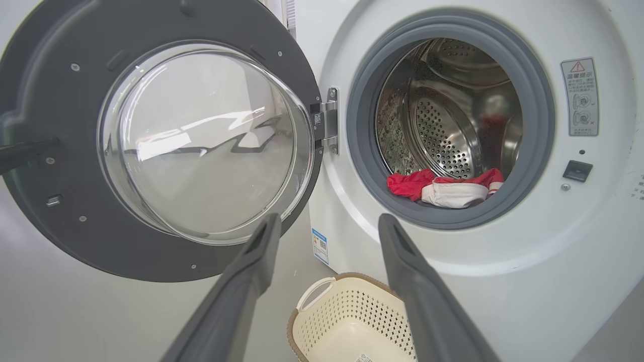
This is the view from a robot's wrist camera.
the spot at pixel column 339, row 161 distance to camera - 561 mm.
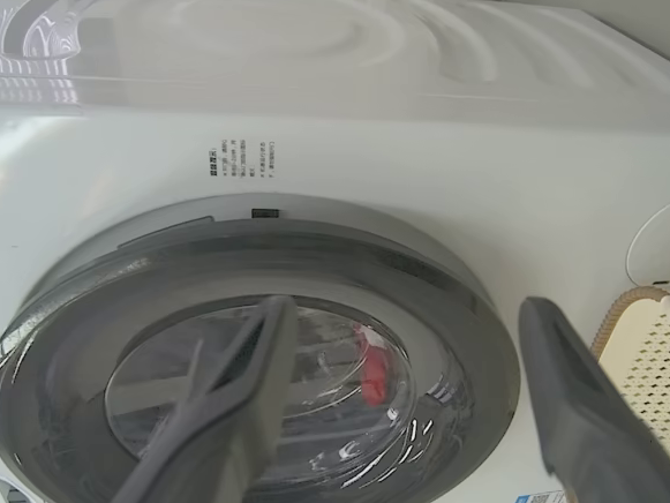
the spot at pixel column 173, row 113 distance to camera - 387 mm.
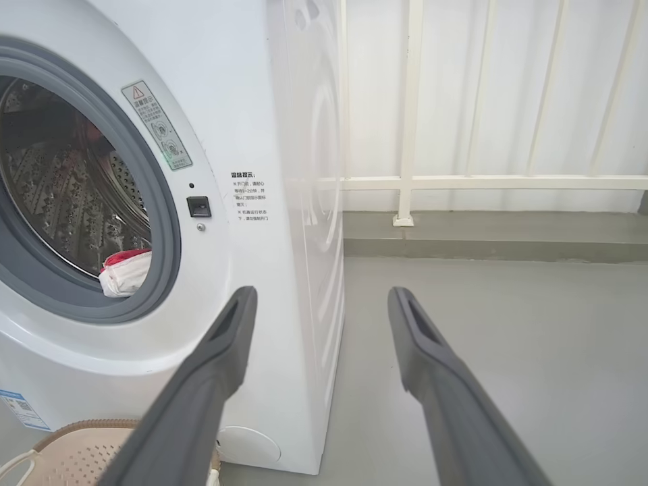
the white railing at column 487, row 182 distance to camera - 1068 mm.
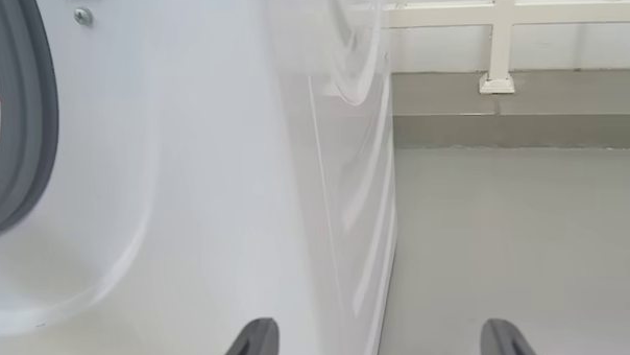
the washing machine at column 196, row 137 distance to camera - 264 mm.
